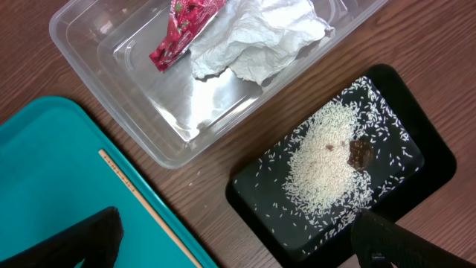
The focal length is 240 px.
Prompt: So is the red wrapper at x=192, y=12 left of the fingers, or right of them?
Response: left

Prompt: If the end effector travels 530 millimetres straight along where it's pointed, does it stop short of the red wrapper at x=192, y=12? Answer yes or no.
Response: no

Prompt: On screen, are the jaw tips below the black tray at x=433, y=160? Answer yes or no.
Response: yes

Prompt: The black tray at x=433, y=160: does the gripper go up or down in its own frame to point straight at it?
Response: down

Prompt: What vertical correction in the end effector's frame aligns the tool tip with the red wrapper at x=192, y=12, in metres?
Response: 0.083 metres up

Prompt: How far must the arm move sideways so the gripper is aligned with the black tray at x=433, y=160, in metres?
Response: 0.284 metres right

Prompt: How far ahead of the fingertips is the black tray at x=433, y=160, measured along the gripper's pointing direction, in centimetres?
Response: 22.7 centimetres

